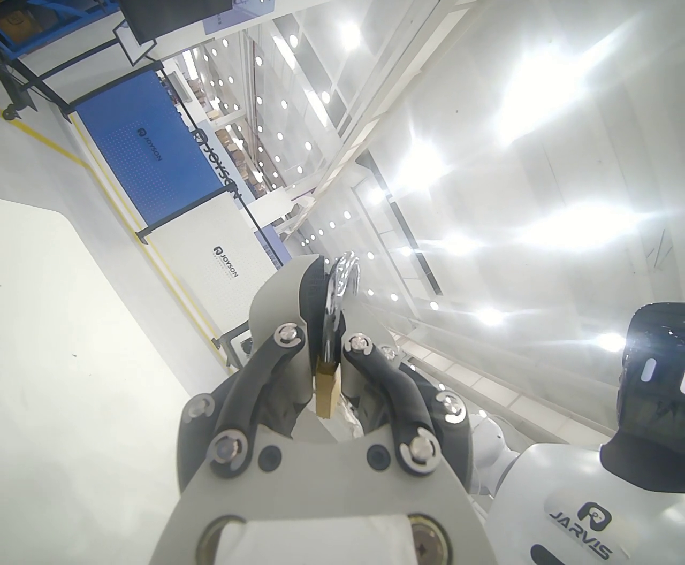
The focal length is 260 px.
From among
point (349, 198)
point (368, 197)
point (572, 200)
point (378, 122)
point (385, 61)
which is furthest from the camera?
point (349, 198)

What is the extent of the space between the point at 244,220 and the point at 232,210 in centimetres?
17.0

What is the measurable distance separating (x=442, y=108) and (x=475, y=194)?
4.299 ft

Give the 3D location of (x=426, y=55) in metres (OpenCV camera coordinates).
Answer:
(1.193, -2.882, 3.082)

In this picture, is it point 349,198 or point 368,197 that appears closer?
point 368,197

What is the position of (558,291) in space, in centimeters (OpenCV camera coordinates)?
(325.7, 14.0, 354.3)

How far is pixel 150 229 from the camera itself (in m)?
2.663

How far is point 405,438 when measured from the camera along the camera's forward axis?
2.45 inches

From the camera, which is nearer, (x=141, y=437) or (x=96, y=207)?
(x=141, y=437)

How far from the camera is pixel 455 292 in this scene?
16.919ft

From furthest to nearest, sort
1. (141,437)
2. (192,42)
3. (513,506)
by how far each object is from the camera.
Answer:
(192,42) → (141,437) → (513,506)

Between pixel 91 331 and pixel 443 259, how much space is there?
5.221m

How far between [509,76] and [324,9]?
2917mm

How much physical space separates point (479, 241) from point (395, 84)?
267.1 centimetres

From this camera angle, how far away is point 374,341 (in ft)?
0.318

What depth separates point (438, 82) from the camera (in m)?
3.325

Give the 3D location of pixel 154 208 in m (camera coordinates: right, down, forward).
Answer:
(-1.931, -0.793, 2.694)

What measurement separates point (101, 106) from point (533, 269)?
578.9 cm

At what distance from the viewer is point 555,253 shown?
3.304 metres

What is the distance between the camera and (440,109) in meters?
3.498

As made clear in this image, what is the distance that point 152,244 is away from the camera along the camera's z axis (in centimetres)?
271.2

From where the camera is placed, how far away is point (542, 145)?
278.7 cm

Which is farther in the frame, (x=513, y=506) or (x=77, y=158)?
(x=77, y=158)
